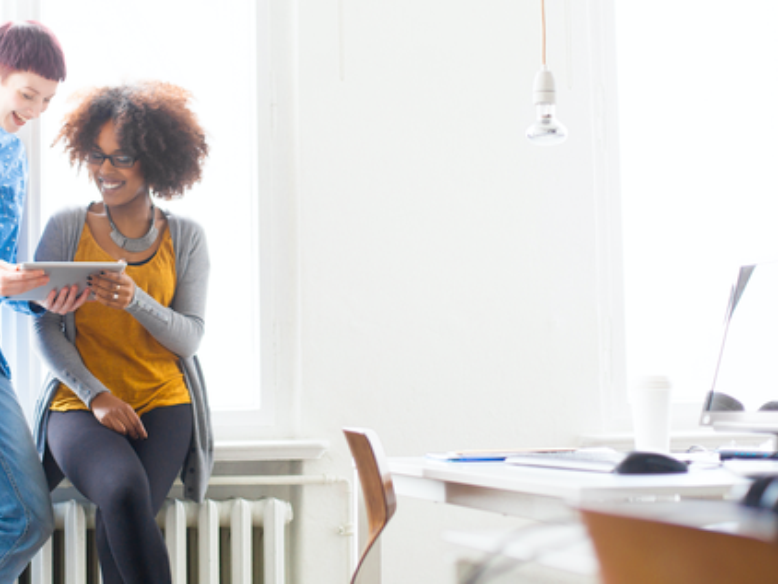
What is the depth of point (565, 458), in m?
1.418
